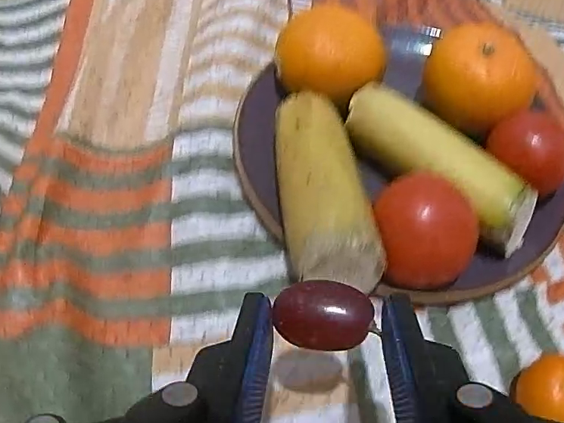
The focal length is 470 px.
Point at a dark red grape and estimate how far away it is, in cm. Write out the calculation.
Location: (322, 315)
Opposite edges: (316, 351), (328, 280)
Size in pixels = √((328 - 316)² + (351 - 280)²) = 72 px
Real size ≈ 2.0 cm
Distance from the camera = focal length · real size / size in pixels = 470 · 2.0 / 72 = 13.1 cm
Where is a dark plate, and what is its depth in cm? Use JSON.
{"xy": [552, 222], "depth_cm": 23.0}
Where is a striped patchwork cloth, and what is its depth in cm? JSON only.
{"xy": [41, 154], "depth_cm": 22.9}
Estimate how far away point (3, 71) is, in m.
0.272
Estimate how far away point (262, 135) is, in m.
0.248
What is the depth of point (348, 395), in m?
0.176
